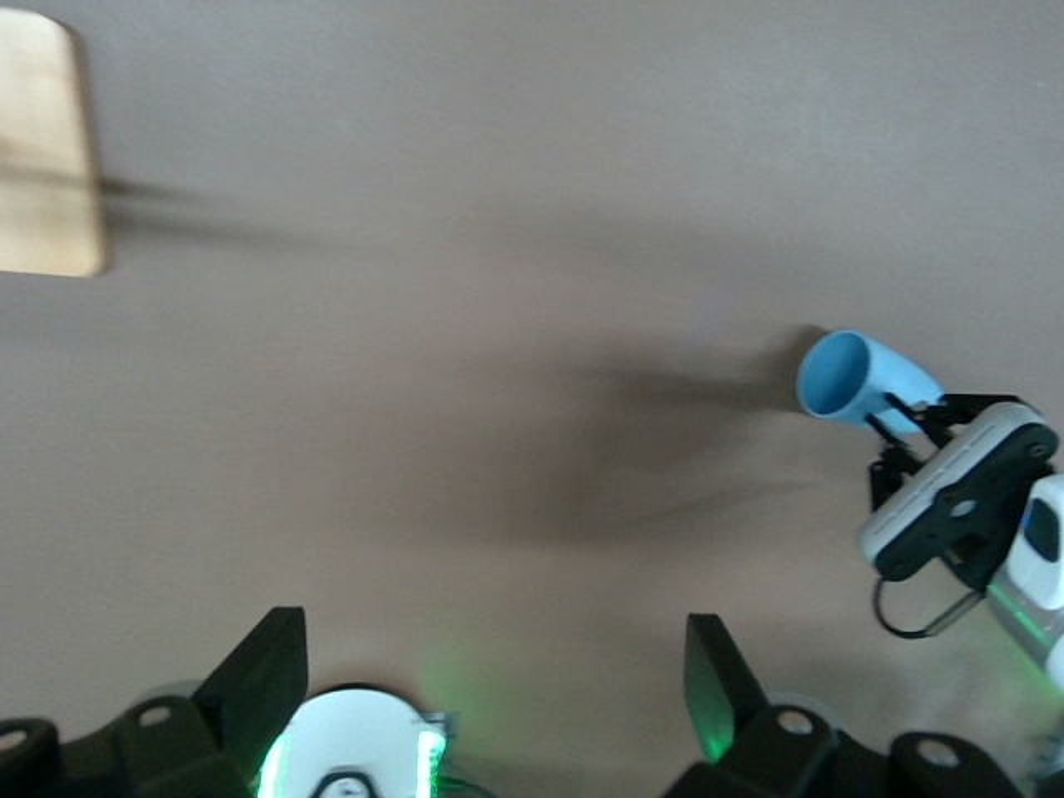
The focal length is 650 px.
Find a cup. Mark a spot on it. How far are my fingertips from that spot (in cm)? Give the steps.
Where the fingertips would meet: at (496, 649), depth ≈ 16.4 cm
Cup: at (852, 379), depth ≈ 54.7 cm
Forward = object depth - fingertip depth = 54.7 - 16.4 = 38.3 cm
Right of the fingertips ≈ 27.9 cm
Down from the fingertips ≈ -8.5 cm
Distance = √(forward² + right² + down²) = √(38.3² + 27.9² + (-8.5)²) = 48.1 cm
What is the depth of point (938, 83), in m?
0.504
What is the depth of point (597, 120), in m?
0.472
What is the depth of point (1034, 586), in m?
0.347
